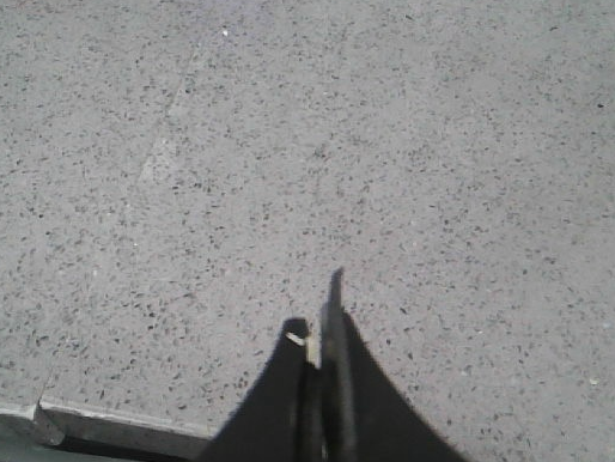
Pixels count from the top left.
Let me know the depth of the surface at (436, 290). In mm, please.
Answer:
264 millimeters
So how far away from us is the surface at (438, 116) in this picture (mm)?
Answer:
326 millimeters
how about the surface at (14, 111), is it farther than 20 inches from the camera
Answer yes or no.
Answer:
no
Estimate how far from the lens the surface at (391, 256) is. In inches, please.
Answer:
10.7 inches
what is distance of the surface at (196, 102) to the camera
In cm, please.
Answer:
31.8 centimeters
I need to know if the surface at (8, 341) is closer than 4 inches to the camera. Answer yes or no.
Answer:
no
